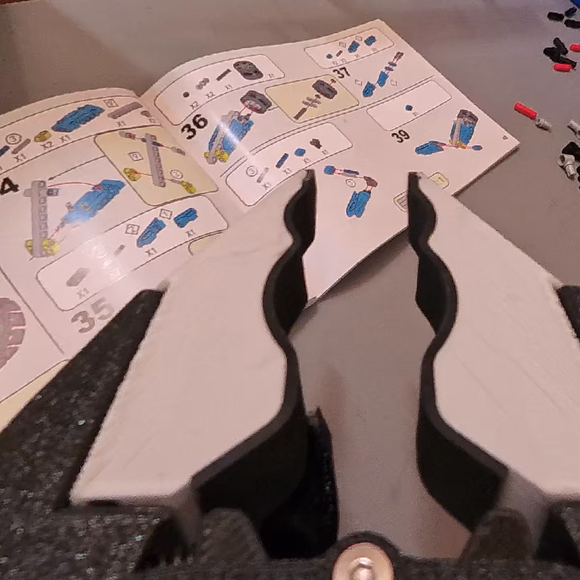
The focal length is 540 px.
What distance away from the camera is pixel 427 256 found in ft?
0.332

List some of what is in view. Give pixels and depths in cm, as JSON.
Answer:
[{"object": "instruction booklet", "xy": [118, 186], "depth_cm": 21.1}]

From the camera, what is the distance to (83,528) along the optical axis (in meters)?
0.067

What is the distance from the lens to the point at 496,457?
0.066 meters

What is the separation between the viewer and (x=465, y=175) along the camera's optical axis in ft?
0.925

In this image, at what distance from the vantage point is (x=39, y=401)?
0.082m

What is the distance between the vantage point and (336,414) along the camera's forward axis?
208mm

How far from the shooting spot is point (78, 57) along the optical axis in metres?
0.260

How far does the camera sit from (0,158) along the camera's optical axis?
0.209 meters

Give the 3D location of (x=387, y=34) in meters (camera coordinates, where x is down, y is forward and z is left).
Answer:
(-0.171, 0.330, -0.068)

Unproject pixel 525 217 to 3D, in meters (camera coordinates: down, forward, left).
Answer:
(-0.043, 0.283, -0.136)
